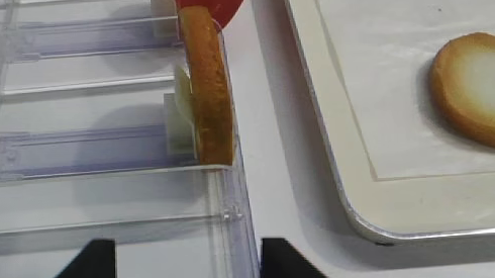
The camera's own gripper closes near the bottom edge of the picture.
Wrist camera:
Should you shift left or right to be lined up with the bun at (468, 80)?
Right
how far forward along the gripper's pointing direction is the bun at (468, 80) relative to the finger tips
23.5 cm
